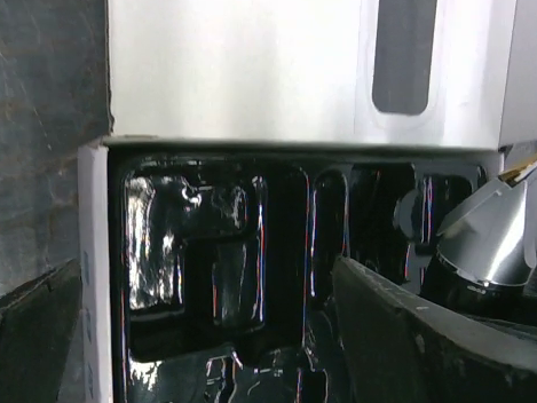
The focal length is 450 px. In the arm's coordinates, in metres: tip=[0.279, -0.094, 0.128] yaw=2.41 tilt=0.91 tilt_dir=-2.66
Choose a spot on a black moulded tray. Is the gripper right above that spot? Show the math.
Black moulded tray: pixel (231, 382)
Where the gripper would land: (153, 248)
Offset right in the picture: about 0.043 m
Offset up in the picture: about -0.075 m
Picture right, in the arm's axes = (cos(yaw), sin(yaw)) = (cos(2.41), sin(2.41)) = (-0.744, 0.668)
Picture up, in the arm's axes = (-sin(yaw), cos(yaw)) = (-0.668, -0.744)
Move = offset right * picture right + offset up * picture up = 0.043 * (-0.744, 0.668) + (-0.075) * (-0.668, -0.744) = (0.018, 0.085) m
Goal = tip + move = (0.279, -0.094) + (0.018, 0.085) = (0.297, -0.009) m
Distance to move = sqrt(0.018^2 + 0.085^2) = 0.087 m
Lined up (within 0.02 m)? 0.087 >= 0.02, so no
